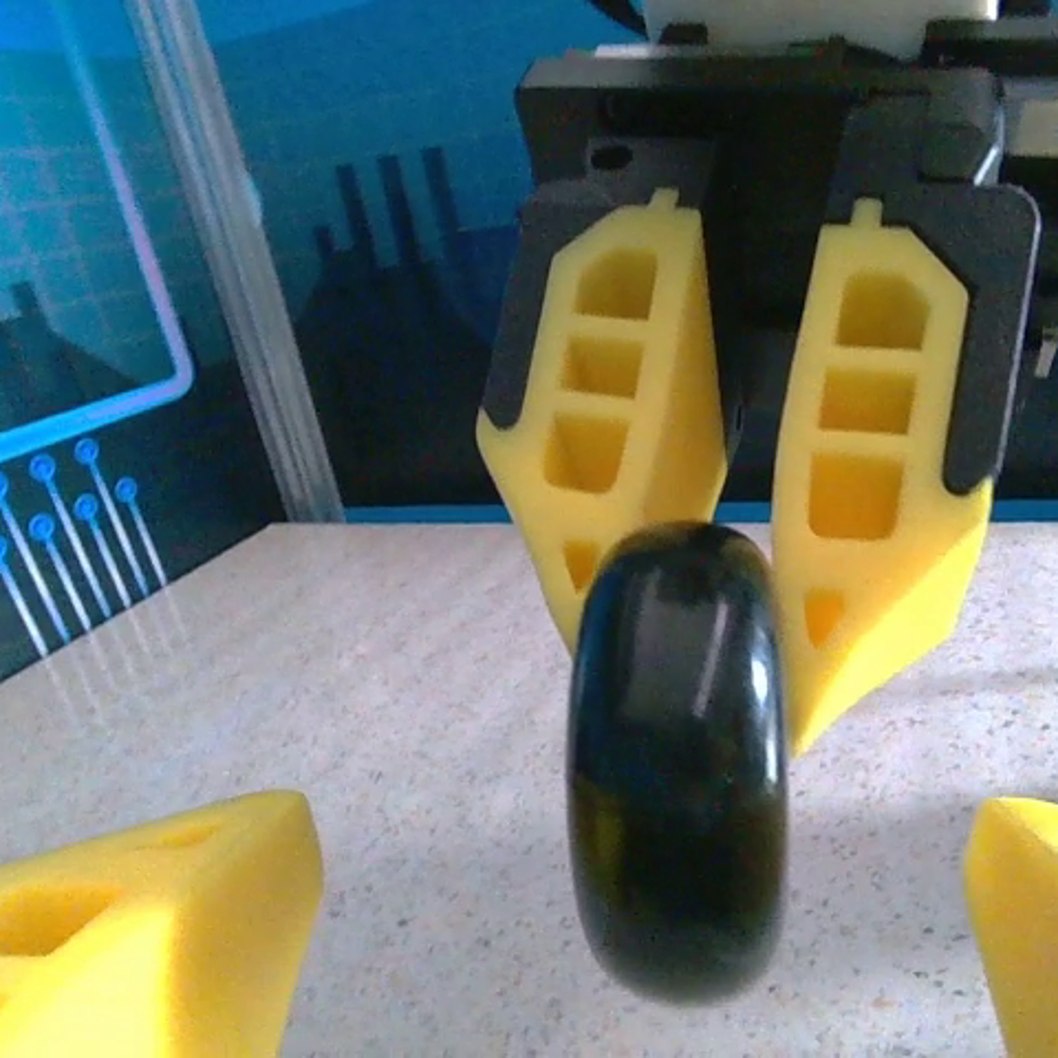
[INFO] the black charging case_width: 0.02 metres
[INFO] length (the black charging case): 0.04 metres
